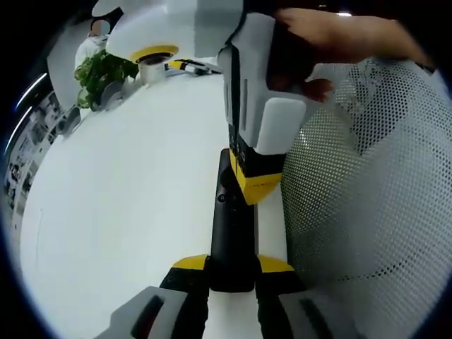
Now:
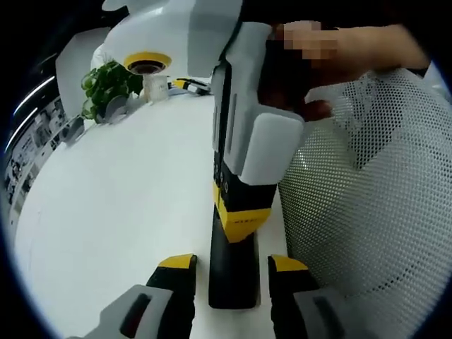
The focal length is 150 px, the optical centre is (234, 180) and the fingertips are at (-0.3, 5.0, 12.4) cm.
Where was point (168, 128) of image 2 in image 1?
[166, 111]
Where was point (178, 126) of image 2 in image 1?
[176, 108]
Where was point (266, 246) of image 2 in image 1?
[267, 226]
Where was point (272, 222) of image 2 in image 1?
[275, 197]
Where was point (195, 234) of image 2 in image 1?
[196, 228]
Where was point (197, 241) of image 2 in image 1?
[198, 234]
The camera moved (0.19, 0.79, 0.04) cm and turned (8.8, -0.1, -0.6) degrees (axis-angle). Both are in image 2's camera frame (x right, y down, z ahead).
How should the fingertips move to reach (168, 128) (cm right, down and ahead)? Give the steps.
Match in image 1: (166, 111)
Lens distortion: too large to triangulate
Estimated depth ≈ 28.4 cm
Right of the camera ≈ -14.1 cm
Down from the camera ≈ -11.1 cm
Offset = (right, down, depth) − fingertips = (-14.1, -11.1, 28.4) − (-0.3, 5.0, 12.4) = (-13.8, -16.1, 16.0) cm
Would closing now pinch that exact spot? no
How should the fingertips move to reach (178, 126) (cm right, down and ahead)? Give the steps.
Match in image 1: (176, 108)
Lens distortion: too large to triangulate
Estimated depth ≈ 29.0 cm
Right of the camera ≈ -12.0 cm
Down from the camera ≈ -11.8 cm
Offset = (right, down, depth) − fingertips = (-12.0, -11.8, 29.0) − (-0.3, 5.0, 12.4) = (-11.7, -16.8, 16.6) cm
Would closing now pinch that exact spot? no
